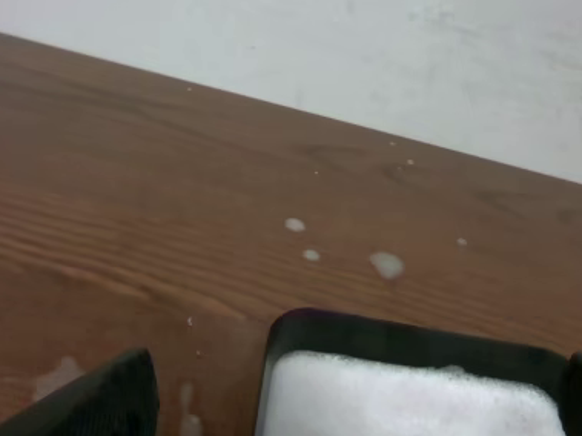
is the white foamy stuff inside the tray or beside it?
inside
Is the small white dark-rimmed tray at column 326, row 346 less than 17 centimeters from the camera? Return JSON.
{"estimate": false}
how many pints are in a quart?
there are two pints in a quart.
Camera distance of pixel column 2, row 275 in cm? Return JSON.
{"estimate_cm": 31.2}
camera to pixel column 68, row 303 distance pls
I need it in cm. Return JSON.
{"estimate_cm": 30.4}
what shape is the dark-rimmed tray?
rectangular with rounded corners
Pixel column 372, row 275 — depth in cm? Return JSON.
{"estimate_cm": 36.9}
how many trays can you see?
there's just one tray.
